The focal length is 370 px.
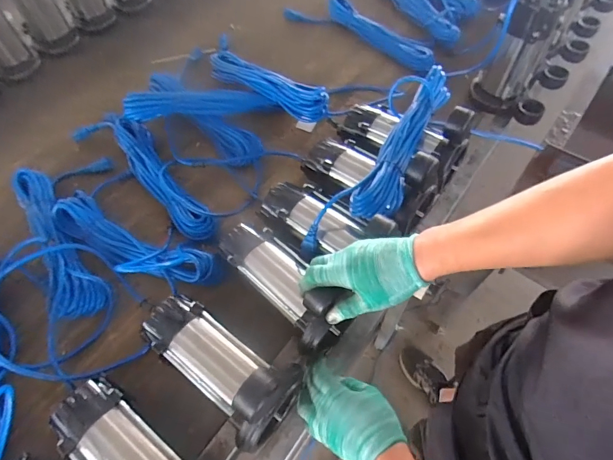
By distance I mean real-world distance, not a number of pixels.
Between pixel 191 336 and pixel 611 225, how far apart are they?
506 mm

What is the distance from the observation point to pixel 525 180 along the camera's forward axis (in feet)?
2.590

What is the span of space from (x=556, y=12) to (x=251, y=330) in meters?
0.786

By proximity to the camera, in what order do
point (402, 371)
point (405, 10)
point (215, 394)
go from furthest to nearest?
point (402, 371) > point (405, 10) > point (215, 394)

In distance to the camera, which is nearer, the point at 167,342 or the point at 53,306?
the point at 167,342

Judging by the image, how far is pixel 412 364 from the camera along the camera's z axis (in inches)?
51.37

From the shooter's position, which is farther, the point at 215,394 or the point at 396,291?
the point at 215,394

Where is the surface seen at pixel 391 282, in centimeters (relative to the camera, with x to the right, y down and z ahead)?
(9.6, 5.9, 42.0)

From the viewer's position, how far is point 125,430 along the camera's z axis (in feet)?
1.563

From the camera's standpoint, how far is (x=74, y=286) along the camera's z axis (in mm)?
609

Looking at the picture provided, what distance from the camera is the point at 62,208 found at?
66.8 cm

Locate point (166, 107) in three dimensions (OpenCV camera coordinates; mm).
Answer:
(-295, -258, 784)

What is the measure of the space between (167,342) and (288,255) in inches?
8.46

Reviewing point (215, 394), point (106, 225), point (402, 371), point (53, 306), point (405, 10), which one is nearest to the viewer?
point (215, 394)

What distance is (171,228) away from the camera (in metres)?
0.685

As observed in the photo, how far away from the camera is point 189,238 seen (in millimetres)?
670

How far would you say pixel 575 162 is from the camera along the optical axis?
2.427 ft

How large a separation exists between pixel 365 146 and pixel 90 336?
1.950ft

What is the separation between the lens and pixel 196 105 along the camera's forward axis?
2.644ft

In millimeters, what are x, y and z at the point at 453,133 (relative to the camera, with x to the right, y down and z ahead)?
(252, -165, 640)

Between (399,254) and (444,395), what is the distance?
0.933 m

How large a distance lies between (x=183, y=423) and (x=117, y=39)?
101.7cm

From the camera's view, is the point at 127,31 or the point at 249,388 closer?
the point at 249,388
